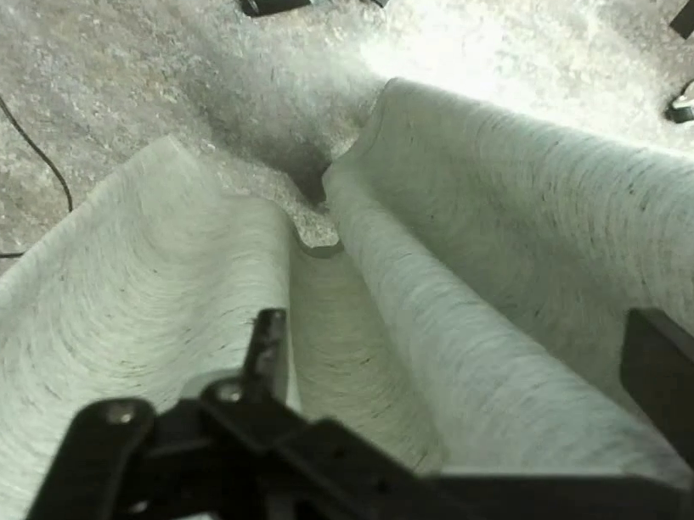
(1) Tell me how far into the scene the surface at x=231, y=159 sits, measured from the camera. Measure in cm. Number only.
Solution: 124.6
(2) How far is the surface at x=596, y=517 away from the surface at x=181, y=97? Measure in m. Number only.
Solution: 1.231
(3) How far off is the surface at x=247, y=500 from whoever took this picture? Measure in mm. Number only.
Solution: 117
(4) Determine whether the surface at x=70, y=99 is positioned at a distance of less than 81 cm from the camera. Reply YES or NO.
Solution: NO.
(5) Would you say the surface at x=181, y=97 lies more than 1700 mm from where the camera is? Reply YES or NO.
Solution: NO.
